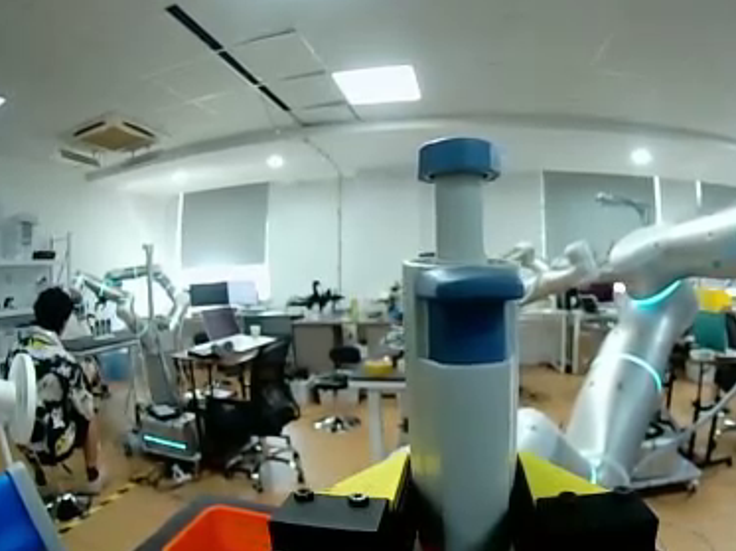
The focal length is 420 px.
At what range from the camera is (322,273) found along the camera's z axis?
17.479ft

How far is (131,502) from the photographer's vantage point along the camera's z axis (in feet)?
5.994

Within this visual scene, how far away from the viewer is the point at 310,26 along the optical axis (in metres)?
2.178

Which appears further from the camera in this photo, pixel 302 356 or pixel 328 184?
pixel 328 184

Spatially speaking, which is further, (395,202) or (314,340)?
(395,202)

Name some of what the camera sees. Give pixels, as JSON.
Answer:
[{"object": "pipette", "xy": [460, 459]}]

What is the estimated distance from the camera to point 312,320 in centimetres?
406.6

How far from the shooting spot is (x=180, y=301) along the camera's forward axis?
3097 millimetres

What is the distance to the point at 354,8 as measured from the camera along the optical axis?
200.7 cm

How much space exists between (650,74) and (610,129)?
3.313 ft

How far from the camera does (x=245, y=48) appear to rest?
2357 millimetres

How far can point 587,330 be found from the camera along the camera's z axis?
14.050ft

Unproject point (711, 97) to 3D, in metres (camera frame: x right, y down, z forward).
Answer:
(2.609, -1.512, 2.277)

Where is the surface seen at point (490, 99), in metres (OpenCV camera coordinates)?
(0.956, -1.483, 3.173)

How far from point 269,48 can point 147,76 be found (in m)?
0.964

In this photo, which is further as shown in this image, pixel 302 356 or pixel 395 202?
pixel 395 202

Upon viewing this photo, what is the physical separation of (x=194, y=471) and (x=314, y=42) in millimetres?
2734

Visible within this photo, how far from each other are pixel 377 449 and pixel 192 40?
99.73 inches
